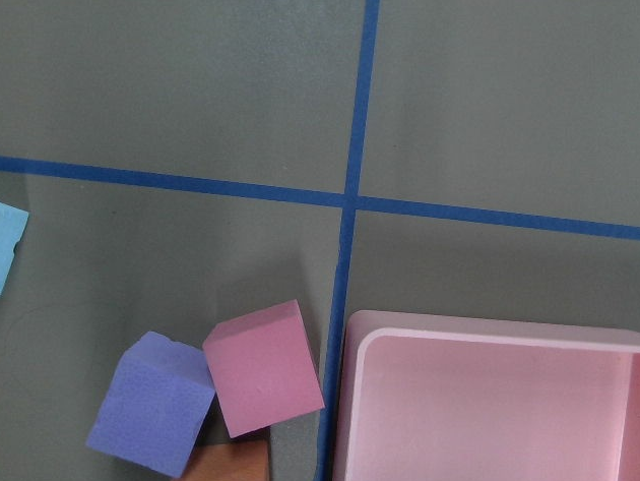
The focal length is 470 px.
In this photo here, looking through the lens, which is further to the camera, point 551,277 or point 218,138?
point 551,277

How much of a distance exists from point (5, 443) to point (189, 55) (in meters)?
0.301

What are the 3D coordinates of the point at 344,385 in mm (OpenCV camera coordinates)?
(16, 93, 300)

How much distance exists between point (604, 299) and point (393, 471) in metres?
0.205

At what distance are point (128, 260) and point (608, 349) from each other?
302 millimetres

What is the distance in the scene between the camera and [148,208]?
0.326m

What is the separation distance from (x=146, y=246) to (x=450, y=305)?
222mm

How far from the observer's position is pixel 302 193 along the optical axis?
13.12 inches

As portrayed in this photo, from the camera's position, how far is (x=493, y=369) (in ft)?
1.145

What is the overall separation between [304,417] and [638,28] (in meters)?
0.378

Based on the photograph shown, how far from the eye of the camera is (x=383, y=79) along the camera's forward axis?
0.333 m

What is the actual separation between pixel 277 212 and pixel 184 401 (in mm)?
137

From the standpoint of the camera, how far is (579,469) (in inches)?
14.10

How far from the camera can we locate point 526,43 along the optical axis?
13.33 inches

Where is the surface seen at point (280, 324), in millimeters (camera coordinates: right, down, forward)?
(-23, 50, 278)

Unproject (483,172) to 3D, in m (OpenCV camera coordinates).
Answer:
(0.119, -0.050, 0.342)

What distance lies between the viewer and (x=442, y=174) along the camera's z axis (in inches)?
13.37

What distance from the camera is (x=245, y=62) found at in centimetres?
32.5

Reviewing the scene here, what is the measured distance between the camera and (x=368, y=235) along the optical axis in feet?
1.110

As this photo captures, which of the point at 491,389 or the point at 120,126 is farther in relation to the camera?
the point at 491,389

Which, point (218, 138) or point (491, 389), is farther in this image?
point (491, 389)
